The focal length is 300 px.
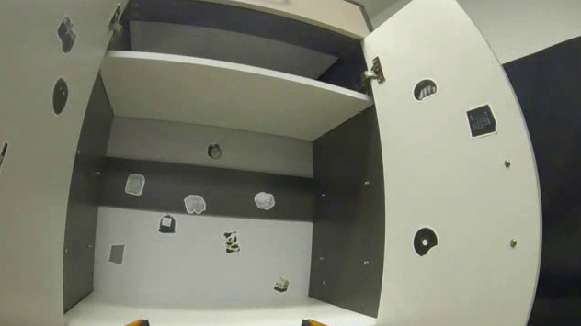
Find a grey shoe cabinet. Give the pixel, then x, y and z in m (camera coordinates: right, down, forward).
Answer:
(226, 209), at (-0.132, 0.111, 0.596)

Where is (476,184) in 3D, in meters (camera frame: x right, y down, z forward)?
(0.224, 0.019, 0.298)

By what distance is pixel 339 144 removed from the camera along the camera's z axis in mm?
610

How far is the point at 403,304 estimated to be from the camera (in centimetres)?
34.9

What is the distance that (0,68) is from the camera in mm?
102

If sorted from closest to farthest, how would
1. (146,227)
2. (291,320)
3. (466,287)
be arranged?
(466,287) → (291,320) → (146,227)

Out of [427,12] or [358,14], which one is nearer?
[427,12]

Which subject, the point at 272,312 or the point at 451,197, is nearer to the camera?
the point at 451,197

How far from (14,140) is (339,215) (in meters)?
0.54

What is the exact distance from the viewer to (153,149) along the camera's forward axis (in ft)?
1.84

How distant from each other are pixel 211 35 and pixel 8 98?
0.49 meters

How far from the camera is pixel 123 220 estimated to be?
19.75 inches

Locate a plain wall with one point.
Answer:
(520, 7)

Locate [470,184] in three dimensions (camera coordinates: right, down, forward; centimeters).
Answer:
(22.0, 2.0, 30.7)

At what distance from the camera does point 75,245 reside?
0.33m

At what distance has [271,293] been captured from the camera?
595 millimetres

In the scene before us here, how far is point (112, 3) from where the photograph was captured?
0.30 meters

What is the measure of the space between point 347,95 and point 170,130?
36.9 centimetres

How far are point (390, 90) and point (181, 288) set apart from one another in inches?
22.93
